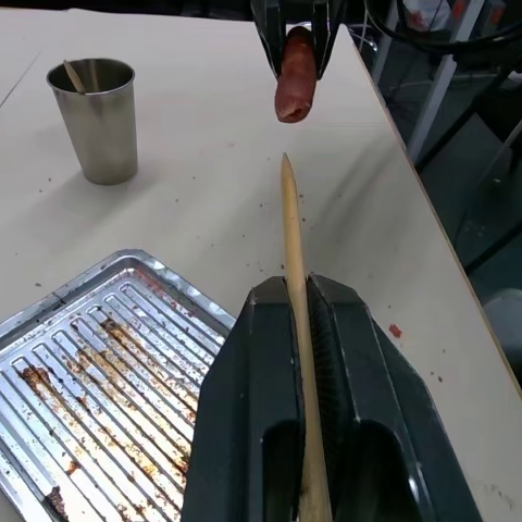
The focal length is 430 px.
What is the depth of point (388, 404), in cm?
6.1
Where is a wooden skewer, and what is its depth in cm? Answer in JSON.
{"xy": [318, 495], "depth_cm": 6.6}
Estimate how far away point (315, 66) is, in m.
0.180
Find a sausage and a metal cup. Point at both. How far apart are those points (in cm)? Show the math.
Sausage: pixel (299, 70), depth: about 16.8 cm
Metal cup: pixel (98, 116), depth: about 32.1 cm
Gap across the image: about 14.1 cm
Depth gap = 32.1 - 16.8 = 15.3 cm
Total distance = sqrt(gap across the image^2 + depth gap^2) = sqrt(14.1^2 + 15.3^2) = 20.8 cm
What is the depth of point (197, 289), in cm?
27.8
